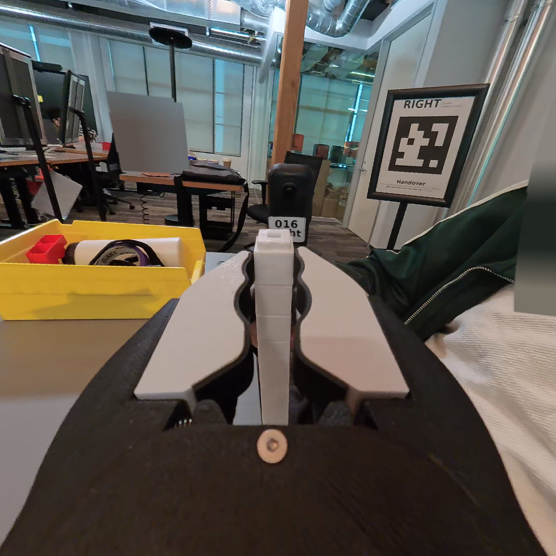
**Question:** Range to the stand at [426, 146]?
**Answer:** I'd say 29.2 inches.

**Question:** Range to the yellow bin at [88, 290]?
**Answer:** I'd say 14.8 inches.

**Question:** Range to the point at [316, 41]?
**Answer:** I'd say 133.1 inches.

